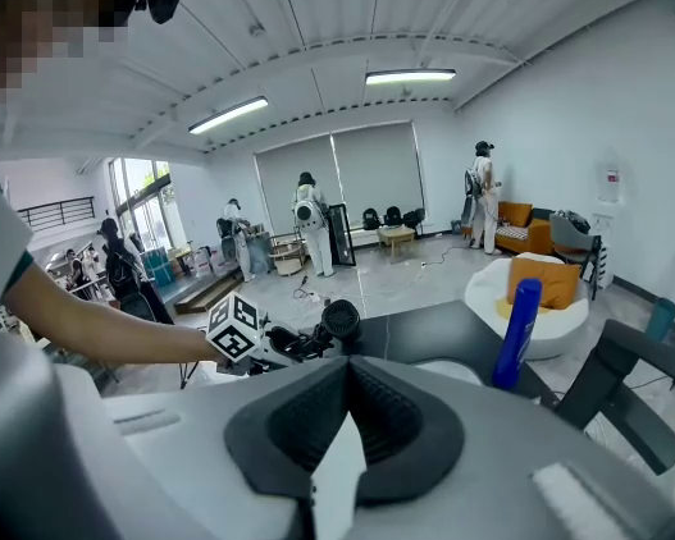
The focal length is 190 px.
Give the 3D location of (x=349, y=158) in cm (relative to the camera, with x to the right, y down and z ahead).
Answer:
(22.9, -239.1, 374.7)

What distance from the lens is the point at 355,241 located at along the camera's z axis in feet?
13.880

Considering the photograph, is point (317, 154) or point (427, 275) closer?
point (427, 275)

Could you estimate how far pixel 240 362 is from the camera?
0.999 feet

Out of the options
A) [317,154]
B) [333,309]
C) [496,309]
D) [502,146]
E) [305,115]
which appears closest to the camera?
[333,309]

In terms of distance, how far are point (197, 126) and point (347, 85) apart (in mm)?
2337

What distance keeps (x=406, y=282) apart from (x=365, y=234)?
79.23 inches

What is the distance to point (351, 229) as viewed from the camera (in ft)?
14.007

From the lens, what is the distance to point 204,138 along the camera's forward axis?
2.905m

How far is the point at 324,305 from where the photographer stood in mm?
2284

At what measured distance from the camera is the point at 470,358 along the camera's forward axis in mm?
320

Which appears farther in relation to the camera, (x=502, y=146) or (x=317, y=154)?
(x=317, y=154)

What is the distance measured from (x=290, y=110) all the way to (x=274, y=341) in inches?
156.85

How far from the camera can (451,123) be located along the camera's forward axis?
318.1cm

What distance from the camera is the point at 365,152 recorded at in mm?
3683

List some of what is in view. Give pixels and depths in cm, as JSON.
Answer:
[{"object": "dryer", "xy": [340, 316], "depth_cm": 34.5}]

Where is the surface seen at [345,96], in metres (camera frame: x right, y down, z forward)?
(0.101, -3.052, 2.681)

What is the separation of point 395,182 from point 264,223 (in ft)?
10.073
